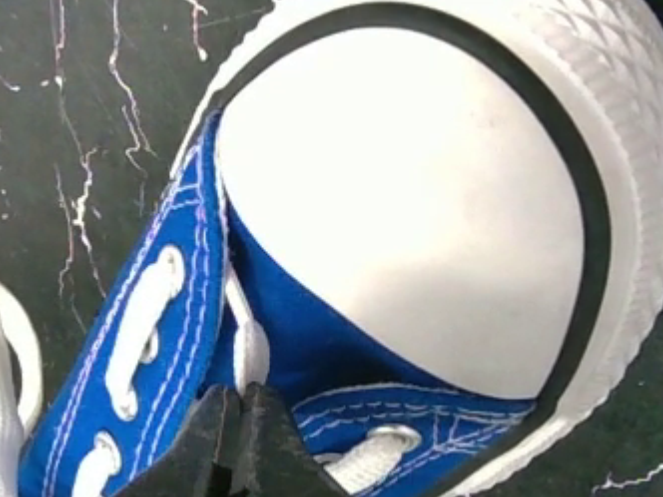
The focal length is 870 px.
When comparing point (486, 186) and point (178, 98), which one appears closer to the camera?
point (486, 186)

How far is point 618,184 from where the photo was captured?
113mm

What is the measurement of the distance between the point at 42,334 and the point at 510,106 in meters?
0.204

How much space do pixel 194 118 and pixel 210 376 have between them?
0.211 feet

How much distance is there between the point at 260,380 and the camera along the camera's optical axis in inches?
5.97

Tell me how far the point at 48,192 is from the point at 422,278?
0.466ft

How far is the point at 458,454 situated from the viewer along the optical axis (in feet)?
0.504

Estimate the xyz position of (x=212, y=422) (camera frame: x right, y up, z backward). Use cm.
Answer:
(-1.7, -2.5, -12.0)

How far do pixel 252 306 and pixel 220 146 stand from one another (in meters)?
0.028

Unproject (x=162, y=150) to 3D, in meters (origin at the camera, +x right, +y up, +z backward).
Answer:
(-0.040, 0.023, -0.205)

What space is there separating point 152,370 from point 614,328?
0.083m

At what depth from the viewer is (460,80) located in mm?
114

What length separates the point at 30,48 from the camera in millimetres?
212

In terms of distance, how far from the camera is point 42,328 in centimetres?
27.2

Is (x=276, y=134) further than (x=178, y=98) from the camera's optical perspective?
No

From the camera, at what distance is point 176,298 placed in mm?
154

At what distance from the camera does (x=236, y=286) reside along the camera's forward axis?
0.481 ft

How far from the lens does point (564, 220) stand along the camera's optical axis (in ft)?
0.382

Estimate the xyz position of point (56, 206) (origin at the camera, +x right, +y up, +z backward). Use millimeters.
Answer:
(-76, 11, -237)

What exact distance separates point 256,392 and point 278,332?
0.042 feet

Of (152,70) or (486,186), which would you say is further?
(152,70)
